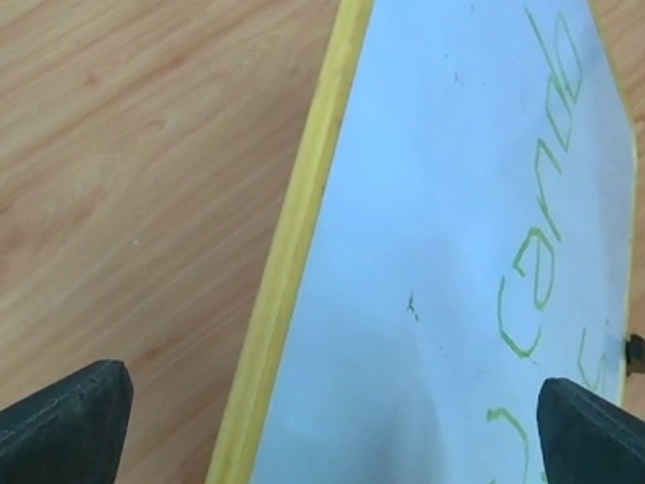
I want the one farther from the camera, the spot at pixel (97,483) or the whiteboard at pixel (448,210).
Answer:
whiteboard at pixel (448,210)
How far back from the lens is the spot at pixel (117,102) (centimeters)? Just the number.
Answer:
43.9
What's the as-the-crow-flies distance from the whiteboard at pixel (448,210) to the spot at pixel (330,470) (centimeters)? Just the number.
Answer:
8.2
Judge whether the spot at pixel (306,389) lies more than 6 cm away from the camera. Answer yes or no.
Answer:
Yes
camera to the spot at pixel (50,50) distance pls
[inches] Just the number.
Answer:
17.8
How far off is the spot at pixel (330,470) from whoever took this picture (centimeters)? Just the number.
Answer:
13.7
